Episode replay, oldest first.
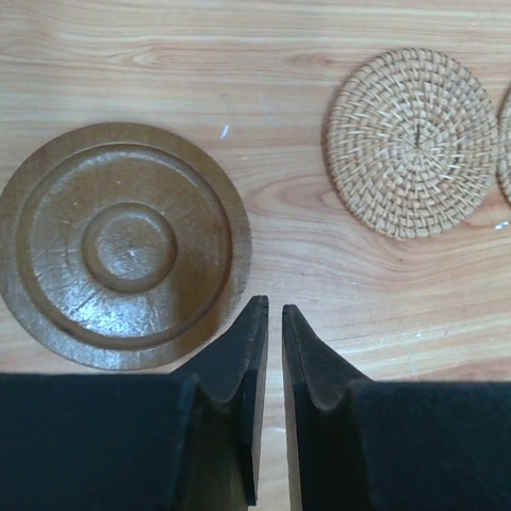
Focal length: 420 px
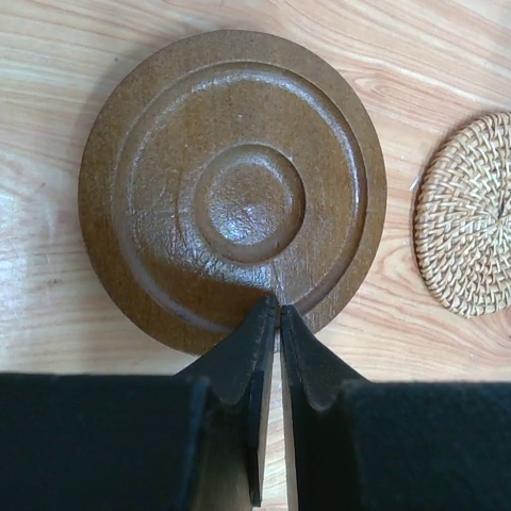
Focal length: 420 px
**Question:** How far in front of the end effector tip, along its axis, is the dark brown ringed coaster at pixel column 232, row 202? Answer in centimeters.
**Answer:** 2.2

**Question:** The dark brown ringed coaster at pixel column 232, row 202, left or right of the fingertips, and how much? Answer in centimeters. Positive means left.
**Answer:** 1.4

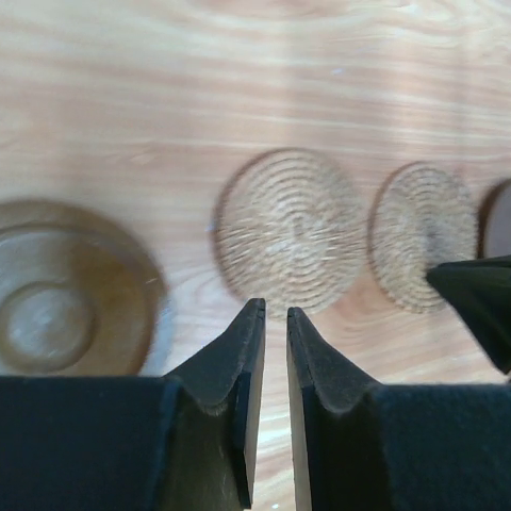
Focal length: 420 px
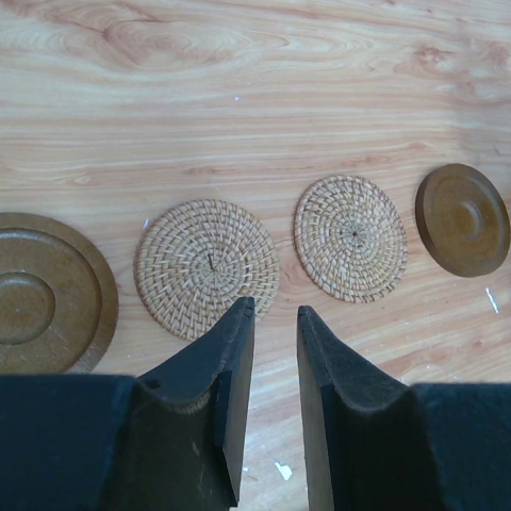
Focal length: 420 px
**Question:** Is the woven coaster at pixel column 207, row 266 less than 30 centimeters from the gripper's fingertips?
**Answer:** yes

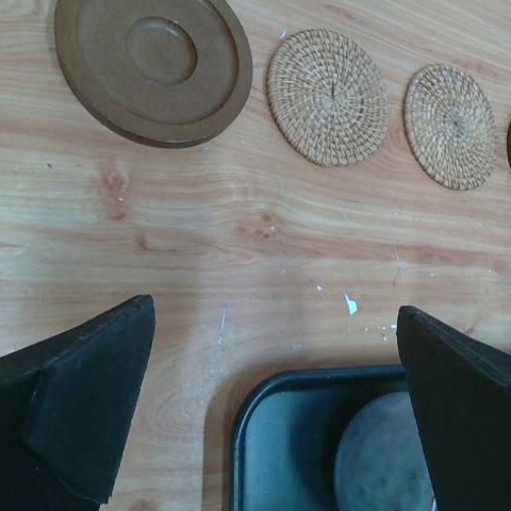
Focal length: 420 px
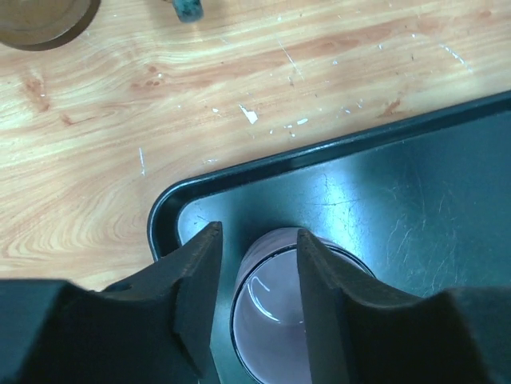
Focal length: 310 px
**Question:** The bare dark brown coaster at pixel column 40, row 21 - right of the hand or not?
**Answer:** no

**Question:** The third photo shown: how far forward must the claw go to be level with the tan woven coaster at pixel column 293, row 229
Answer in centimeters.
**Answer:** 8.9

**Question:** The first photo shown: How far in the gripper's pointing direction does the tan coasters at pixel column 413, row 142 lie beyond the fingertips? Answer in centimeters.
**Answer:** 10.9

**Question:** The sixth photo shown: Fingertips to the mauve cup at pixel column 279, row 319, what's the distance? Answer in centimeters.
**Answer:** 13.1

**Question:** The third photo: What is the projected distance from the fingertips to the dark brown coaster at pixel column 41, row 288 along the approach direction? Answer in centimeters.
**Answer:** 2.2

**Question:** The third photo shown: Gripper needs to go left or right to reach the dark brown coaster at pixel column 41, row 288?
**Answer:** left

